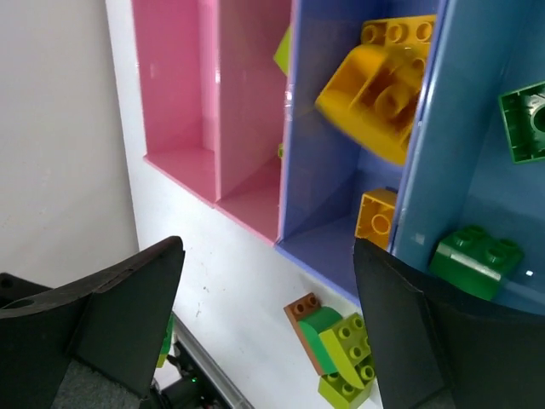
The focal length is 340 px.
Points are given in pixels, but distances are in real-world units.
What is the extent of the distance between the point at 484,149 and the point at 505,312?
130mm

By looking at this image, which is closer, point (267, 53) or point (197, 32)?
point (267, 53)

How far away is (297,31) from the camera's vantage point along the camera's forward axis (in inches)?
6.48

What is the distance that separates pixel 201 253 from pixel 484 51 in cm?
42.2

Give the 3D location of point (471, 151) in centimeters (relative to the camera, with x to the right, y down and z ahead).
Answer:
(9.5, -2.5, 16.4)

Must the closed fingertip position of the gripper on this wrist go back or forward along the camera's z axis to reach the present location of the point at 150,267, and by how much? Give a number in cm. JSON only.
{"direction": "back", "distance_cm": 3.6}

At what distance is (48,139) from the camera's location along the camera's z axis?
58.1 cm

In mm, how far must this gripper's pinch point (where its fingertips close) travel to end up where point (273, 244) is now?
64

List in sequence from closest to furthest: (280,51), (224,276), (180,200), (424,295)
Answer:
(424,295)
(280,51)
(224,276)
(180,200)

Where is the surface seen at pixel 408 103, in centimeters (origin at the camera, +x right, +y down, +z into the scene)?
(6.2, -4.8, 16.1)

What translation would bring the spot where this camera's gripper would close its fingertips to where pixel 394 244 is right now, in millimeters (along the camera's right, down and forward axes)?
(57, 0, 1)

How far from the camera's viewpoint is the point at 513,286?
17.7cm

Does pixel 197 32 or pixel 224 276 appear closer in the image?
pixel 197 32

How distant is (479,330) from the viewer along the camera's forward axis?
54mm

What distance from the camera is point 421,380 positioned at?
0.252ft

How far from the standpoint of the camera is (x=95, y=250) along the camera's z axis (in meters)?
0.694

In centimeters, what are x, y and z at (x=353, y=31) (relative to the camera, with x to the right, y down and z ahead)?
(4.2, -9.6, 18.7)

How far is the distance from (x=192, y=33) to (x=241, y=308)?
327 mm

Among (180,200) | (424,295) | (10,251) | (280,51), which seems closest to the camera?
(424,295)

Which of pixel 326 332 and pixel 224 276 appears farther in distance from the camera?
pixel 224 276

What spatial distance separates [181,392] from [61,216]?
39.3 cm

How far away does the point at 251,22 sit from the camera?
0.226m

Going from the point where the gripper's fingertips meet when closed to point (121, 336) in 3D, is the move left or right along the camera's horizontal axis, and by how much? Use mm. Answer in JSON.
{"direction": "left", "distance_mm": 39}

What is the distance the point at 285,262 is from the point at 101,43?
0.537 metres

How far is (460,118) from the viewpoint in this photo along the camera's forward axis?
14.3cm

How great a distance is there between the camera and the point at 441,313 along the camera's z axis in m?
0.069
